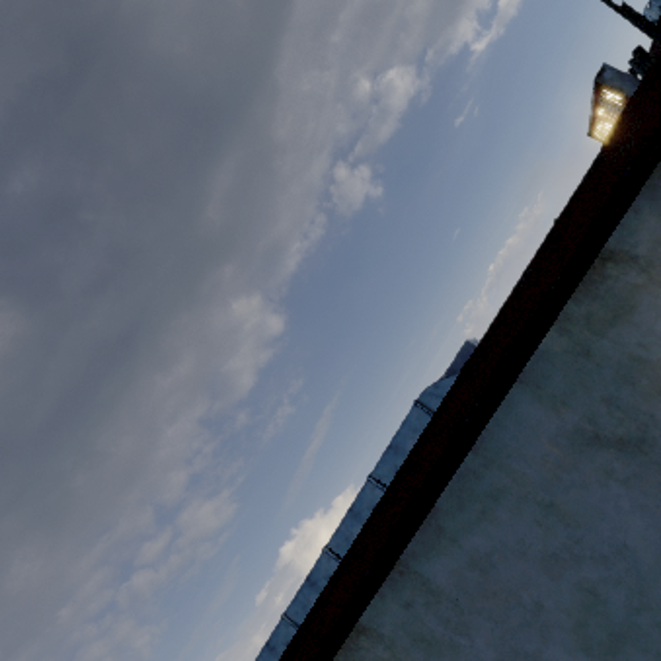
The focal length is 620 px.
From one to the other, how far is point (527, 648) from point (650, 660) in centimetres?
60

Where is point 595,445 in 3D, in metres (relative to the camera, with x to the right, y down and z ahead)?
(1.37, 0.60, 3.13)

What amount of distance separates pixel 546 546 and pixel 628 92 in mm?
16668

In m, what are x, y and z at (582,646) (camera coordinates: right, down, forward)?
(1.33, 1.66, 3.16)

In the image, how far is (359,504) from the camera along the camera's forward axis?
6821 millimetres

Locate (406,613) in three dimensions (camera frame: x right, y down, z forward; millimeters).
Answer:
(448, 1626, 3496)

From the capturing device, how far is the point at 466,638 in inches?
133

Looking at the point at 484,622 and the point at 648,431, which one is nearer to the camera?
the point at 648,431

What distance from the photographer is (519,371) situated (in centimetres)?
321

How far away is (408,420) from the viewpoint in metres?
6.62

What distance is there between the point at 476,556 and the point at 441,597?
320mm

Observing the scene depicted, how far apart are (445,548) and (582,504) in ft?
2.55

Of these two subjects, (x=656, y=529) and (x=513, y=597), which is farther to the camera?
(x=513, y=597)

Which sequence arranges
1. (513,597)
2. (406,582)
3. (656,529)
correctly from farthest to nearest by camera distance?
(406,582) → (513,597) → (656,529)

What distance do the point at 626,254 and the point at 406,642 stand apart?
2.44 meters

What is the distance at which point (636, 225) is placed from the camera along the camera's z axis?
307cm

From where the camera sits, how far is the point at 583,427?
3.15 meters

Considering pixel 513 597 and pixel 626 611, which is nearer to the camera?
pixel 626 611

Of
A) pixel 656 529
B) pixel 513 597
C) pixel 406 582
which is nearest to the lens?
pixel 656 529

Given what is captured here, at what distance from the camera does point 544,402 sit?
3.22 meters

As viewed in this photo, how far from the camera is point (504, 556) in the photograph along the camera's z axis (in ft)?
10.8

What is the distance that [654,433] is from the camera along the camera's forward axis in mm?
3035

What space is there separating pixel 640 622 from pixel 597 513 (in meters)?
0.58
